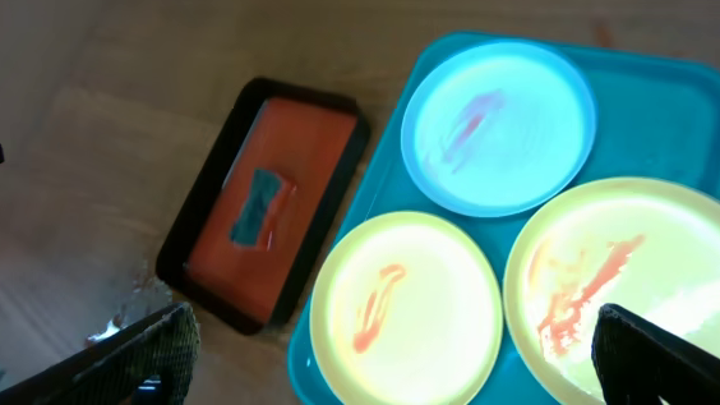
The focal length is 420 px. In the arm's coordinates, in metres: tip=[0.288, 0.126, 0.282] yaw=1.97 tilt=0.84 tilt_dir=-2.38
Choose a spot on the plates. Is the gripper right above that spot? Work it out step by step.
Plates: pixel (640, 284)
Spot straight below the gripper: (518, 322)
Gap right in the picture ≈ 0.094 m
Gap up in the picture ≈ 0.029 m
Picture right, in the arm's axes = (cos(yaw), sin(yaw)) = (cos(1.97), sin(1.97)) = (-0.389, 0.921)
Picture up, in the arm's axes = (-sin(yaw), cos(yaw)) = (-0.921, -0.389)
Move = gap right × picture right + gap up × picture up = 0.094 × (-0.389, 0.921) + 0.029 × (-0.921, -0.389) = (-0.063, 0.075) m
Target = tip + move = (0.288, 0.126) + (-0.063, 0.075) = (0.225, 0.201) m
Length of the move = √((-0.063)² + 0.075²) = 0.098 m
Lined up (within 0.02 m)? 0.098 ≥ 0.02, so no
